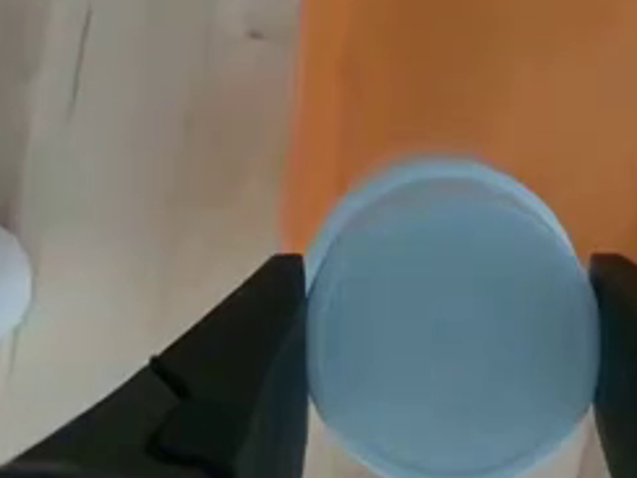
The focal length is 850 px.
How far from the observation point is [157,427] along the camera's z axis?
0.221ft

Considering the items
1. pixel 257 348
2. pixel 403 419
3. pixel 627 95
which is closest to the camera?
pixel 257 348

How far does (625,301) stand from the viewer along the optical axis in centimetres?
8.9

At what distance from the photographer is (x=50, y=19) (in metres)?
0.242

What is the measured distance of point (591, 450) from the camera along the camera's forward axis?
0.260m

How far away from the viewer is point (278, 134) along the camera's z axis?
245 millimetres

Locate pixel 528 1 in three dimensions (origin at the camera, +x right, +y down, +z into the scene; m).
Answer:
(0.060, -0.068, 0.235)

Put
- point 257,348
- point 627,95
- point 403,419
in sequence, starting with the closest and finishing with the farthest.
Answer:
point 257,348
point 403,419
point 627,95

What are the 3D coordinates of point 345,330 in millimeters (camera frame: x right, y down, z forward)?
(3, 10, 101)

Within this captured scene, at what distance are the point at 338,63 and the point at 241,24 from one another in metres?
0.029

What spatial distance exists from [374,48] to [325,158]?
3.5cm

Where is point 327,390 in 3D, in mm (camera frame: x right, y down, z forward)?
(1, 18, 102)

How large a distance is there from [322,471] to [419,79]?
0.397 feet

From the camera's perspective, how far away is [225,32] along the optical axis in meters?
0.240

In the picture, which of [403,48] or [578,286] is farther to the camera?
[403,48]

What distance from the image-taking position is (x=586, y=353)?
0.325 feet

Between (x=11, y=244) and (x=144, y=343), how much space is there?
1.86 inches

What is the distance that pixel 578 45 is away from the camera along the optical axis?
0.237 metres

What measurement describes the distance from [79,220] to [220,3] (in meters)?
0.075

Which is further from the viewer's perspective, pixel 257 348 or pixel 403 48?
pixel 403 48

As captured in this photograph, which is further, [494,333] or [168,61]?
[168,61]

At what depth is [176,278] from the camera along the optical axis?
25.5 cm

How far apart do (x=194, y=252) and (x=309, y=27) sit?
0.073 meters
